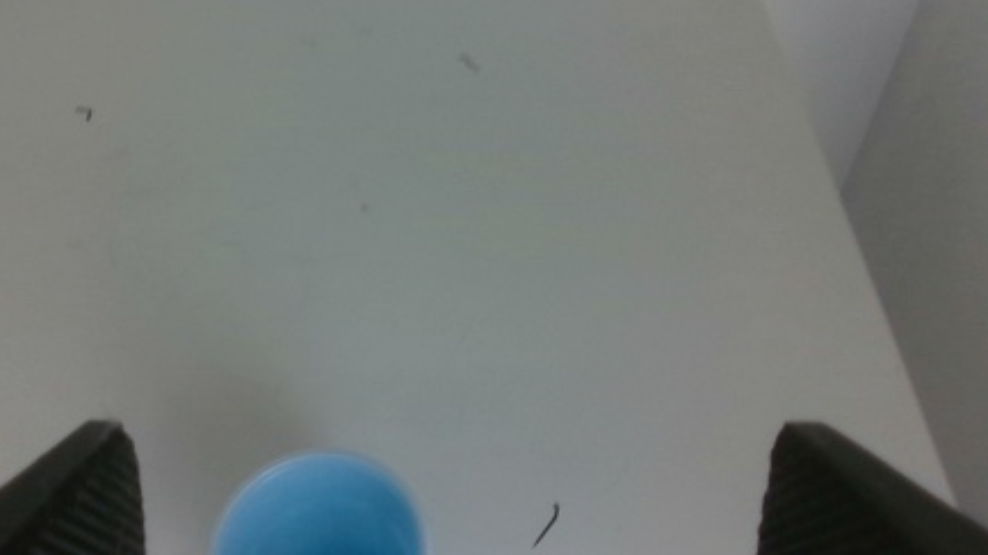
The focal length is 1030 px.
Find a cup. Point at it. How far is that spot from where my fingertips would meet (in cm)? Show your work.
Where the fingertips would meet: at (447, 500), depth ~ 11.9 cm
Cup: at (320, 549), depth ~ 38.2 cm
Ahead = object depth - fingertip depth = 38.2 - 11.9 = 26.3 cm
Right of the fingertips ~ -3.1 cm
Down from the fingertips ~ 8.9 cm
Straight-line distance = sqrt(ahead**2 + right**2 + down**2) = sqrt(26.3**2 + (-3.1)**2 + 8.9**2) = 27.9 cm
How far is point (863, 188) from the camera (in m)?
0.80
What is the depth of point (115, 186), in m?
0.52
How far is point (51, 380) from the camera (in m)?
0.46
